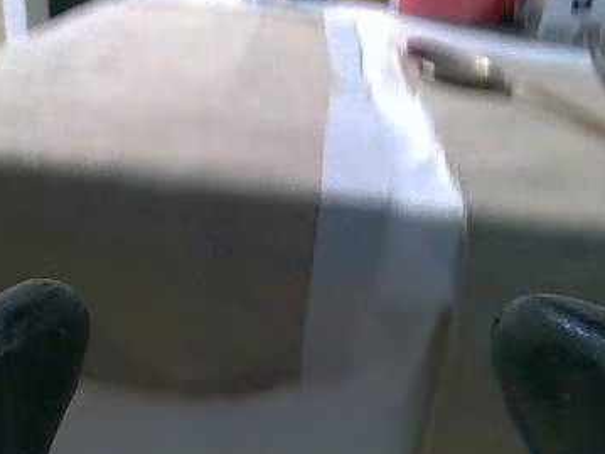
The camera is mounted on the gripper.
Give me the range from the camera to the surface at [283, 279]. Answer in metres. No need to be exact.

Its depth is about 0.23 metres.

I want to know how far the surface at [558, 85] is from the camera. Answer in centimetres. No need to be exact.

Looks like 37 centimetres.

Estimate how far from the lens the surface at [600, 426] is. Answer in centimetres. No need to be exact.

Roughly 8 centimetres.

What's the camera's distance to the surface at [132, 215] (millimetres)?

Roughly 222 millimetres from the viewpoint.

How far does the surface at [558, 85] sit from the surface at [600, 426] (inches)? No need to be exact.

roughly 13 inches

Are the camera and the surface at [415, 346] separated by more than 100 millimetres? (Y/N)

Y

